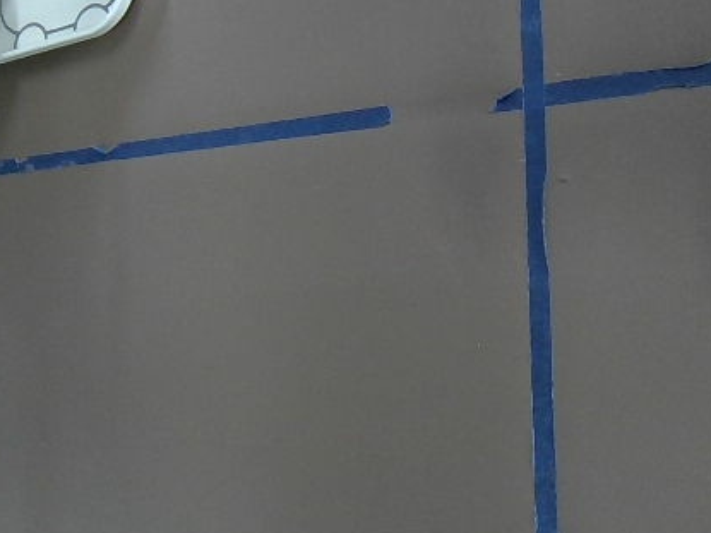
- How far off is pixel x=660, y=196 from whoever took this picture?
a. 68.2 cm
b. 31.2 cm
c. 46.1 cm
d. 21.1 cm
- b.
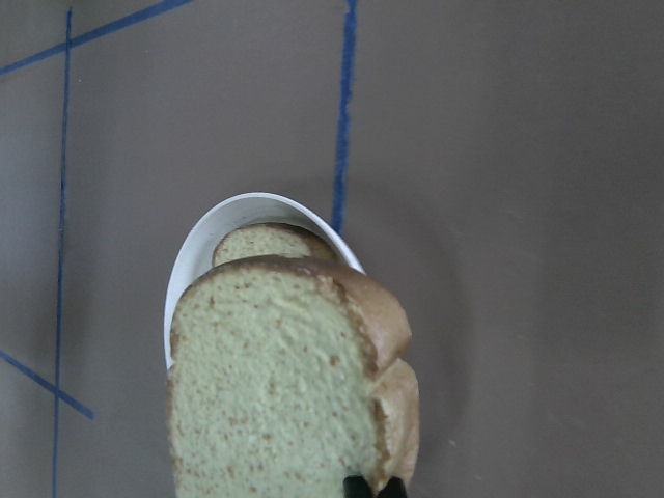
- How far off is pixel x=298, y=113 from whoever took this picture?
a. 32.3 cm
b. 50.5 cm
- a.
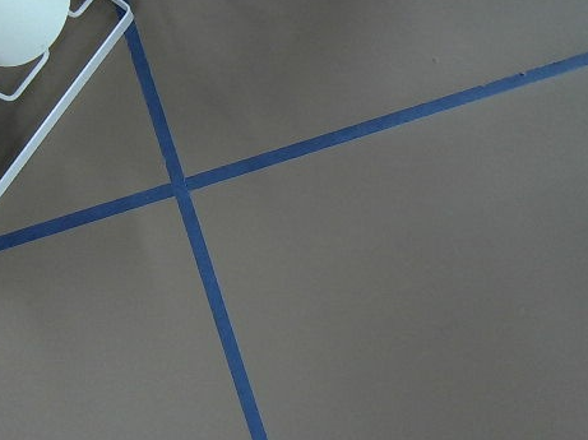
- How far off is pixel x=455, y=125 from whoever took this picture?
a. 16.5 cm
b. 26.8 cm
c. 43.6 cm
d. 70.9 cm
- c.
